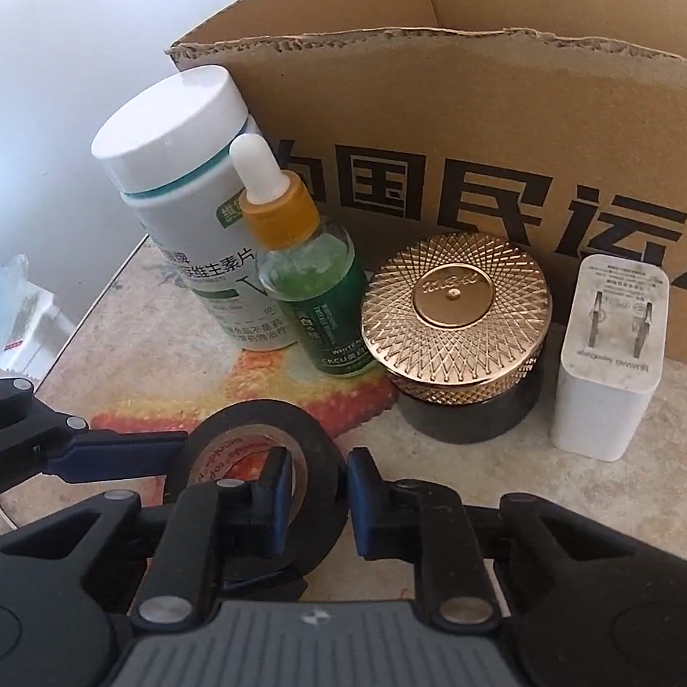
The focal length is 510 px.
<question>A hand reaching in from which edge of the photo is more likely to knock the cardboard box at pixel <610, 130>, right or left?
[1] left [2] right</question>
<answer>2</answer>
<question>If you removed whichever of the gold ribbed disc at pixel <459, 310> or the white plug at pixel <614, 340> is further right in the image, which would remain?
[1] the gold ribbed disc [2] the white plug</question>
<answer>1</answer>
<question>In a frame centered on the white cap at pixel <189, 115> with image x pointing right, is the x coordinate of the white plug positive or negative?
[1] positive [2] negative</question>
<answer>1</answer>
<question>Relative to the cardboard box at pixel <610, 130>, is steering to the right a move away from or toward it?
[1] away from [2] toward</question>
<answer>2</answer>
<question>If a cursor moved straight across the picture from left to right, would it pass the gold ribbed disc before the white cap at pixel <189, 115>?
[1] no [2] yes</question>
<answer>1</answer>
